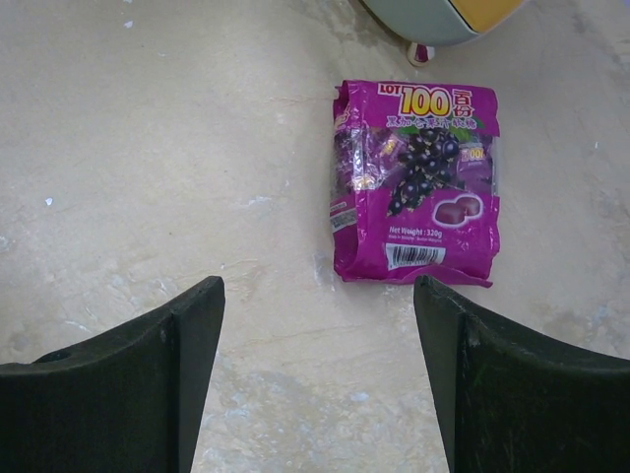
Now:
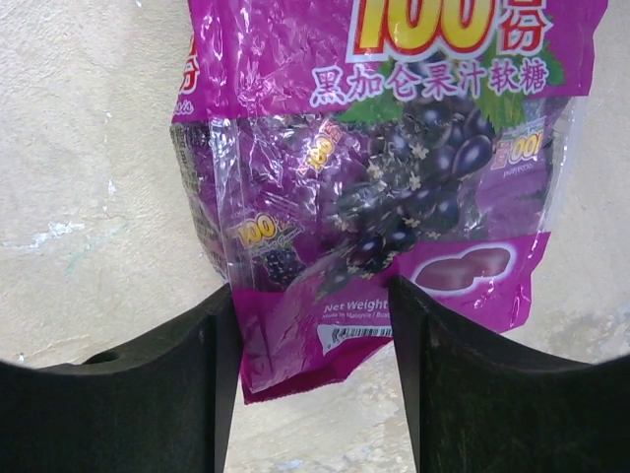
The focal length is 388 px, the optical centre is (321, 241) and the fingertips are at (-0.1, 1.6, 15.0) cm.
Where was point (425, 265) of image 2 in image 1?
[438, 206]
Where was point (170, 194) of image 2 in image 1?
[312, 190]
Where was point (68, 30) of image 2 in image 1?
[285, 121]
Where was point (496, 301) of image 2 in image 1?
[479, 233]
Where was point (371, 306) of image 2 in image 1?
[414, 233]
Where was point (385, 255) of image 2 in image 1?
[418, 197]
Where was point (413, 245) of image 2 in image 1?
[431, 192]
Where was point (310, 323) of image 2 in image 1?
[382, 238]
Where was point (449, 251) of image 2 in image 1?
[449, 198]
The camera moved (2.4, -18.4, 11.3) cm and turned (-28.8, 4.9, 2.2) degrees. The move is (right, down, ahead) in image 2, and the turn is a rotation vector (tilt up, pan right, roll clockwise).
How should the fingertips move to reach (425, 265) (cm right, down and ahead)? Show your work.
Match in image 1: (438, 206)
Lens distortion: small
Corrected for the turn = (438, 206) rotated by (28.8, -4.9, -2.2) degrees = (416, -22)
Shift in y = -22 - 265 = -287 px
Pixels from centre = -22 - 241 = -263 px
Depth = (focal length × move down - pixels from centre × move ahead) / shift = (388 × (-18.4) - (-263) × 11.3) / (-287) = (-7139.2 - (-2971.9)) / (-287) = -4167.3 / (-287) = 14.5 cm
Right of the camera = (x - centre x) × depth / focal length = (425 - 321) × 14.5 / 388 = 3.9 cm
Down from the camera = (y - centre y) × depth / focal length = (265 - 241) × 14.5 / 388 = 0.9 cm
From the fingertips = (right, down, depth) - fingertips = (3.9, 0.9, 14.5) - (-0.1, 1.6, 15.0) = (4.0, -0.7, -0.5) cm
Is that point where the fingertips would close? maybe
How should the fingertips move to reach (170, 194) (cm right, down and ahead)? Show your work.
Match in image 1: (312, 190)
Lens distortion: small
Corrected for the turn = (312, 190) rotated by (28.8, -4.9, -2.2) degrees = (265, -44)
Shift in y = -44 - 194 = -238 px
Pixels from centre = -44 - 241 = -285 px
Depth = (focal length × move down - pixels from centre × move ahead) / shift = (388 × (-18.4) - (-285) × 11.3) / (-238) = (-7139.2 - (-3220.5)) / (-238) = -3918.7 / (-238) = 16.5 cm
Right of the camera = (x - centre x) × depth / focal length = (170 - 321) × 16.5 / 388 = -6.4 cm
Down from the camera = (y - centre y) × depth / focal length = (194 - 241) × 16.5 / 388 = -2.0 cm
From the fingertips = (right, down, depth) - fingertips = (-6.4, -2.0, 16.5) - (-0.1, 1.6, 15.0) = (-6.3, -3.6, 1.5) cm
Is that point where the fingertips would close? no
